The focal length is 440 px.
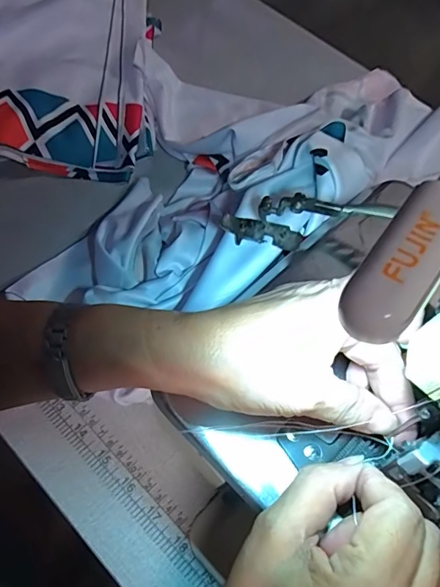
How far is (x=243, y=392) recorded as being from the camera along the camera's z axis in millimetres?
181

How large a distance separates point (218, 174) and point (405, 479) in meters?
0.30

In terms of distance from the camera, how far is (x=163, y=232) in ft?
1.16

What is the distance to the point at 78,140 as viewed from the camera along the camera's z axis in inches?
15.96

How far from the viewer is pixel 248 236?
302 millimetres

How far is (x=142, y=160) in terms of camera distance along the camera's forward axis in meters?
0.42

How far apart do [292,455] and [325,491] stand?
0.03 m

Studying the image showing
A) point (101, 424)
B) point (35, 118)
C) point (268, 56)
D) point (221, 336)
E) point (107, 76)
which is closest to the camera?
point (221, 336)

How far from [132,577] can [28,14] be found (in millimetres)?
514

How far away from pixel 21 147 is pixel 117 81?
125 mm

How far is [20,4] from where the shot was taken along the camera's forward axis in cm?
45.7

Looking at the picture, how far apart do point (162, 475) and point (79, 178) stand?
276 mm

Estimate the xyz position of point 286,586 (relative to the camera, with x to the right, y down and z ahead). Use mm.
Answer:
(24, 110, 160)

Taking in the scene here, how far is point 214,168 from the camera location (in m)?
0.42

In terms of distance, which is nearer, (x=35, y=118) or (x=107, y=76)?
(x=35, y=118)

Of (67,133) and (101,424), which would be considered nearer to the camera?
(101,424)

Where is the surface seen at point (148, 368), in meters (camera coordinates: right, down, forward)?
(-0.031, 0.032, 0.181)

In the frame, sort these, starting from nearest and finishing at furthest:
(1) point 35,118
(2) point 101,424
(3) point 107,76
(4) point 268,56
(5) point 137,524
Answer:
(5) point 137,524, (2) point 101,424, (1) point 35,118, (3) point 107,76, (4) point 268,56

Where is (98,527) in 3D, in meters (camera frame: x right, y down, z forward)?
(-0.080, 0.153, 0.270)

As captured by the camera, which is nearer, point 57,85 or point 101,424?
point 101,424

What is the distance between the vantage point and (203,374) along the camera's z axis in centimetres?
17.8

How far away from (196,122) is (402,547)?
0.42 meters

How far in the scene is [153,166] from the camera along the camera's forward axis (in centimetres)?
42.5
